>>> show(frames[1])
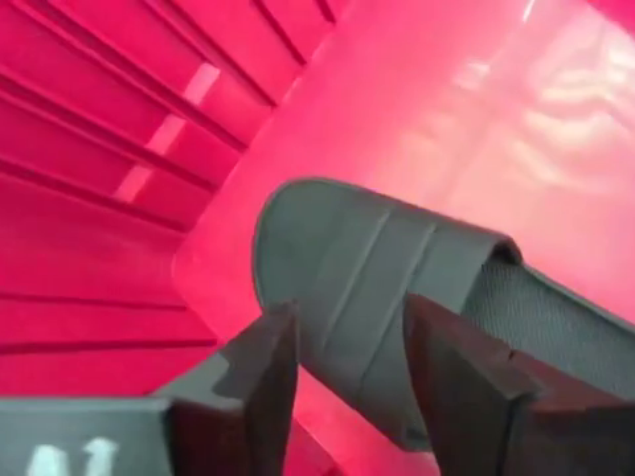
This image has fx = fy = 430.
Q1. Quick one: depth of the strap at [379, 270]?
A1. 179 mm

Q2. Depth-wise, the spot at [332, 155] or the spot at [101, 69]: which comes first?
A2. The spot at [101, 69]

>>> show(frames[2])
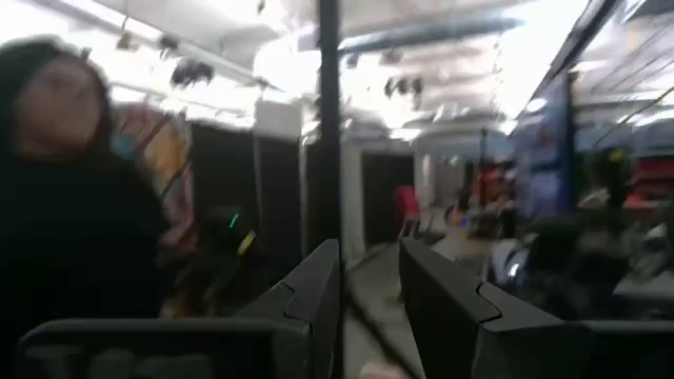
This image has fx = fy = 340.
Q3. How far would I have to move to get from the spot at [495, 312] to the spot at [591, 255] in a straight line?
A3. 463 mm

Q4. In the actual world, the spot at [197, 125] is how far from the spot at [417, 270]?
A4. 2559 mm

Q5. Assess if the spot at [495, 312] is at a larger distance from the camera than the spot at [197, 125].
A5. No

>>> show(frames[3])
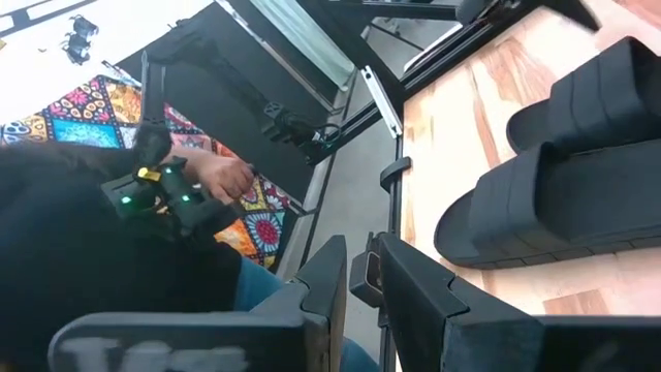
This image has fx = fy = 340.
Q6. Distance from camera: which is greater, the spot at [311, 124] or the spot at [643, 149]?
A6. The spot at [311, 124]

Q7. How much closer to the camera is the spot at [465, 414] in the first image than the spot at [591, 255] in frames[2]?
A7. 349 mm

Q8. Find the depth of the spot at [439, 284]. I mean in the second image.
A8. 74 mm

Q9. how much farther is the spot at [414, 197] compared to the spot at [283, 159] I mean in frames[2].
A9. 975 mm

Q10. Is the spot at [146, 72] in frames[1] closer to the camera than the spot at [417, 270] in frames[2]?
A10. No

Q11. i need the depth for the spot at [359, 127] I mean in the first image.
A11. 251 mm

